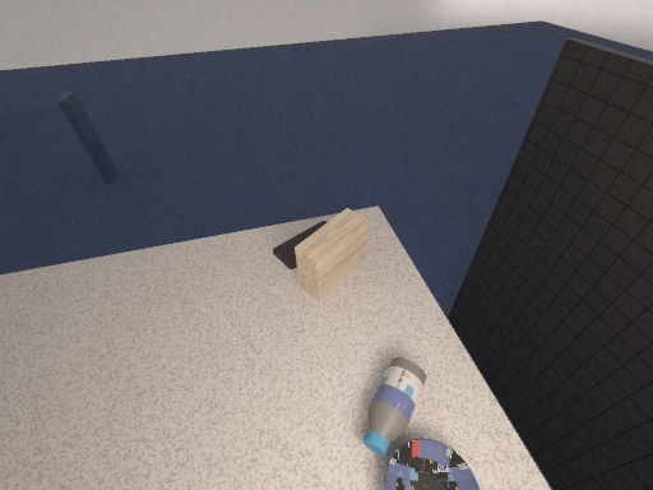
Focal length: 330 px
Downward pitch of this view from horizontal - 44 degrees
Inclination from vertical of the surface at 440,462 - 38 degrees
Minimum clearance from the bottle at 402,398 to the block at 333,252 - 167 mm
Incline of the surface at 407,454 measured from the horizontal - 57 degrees
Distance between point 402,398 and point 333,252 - 238 mm
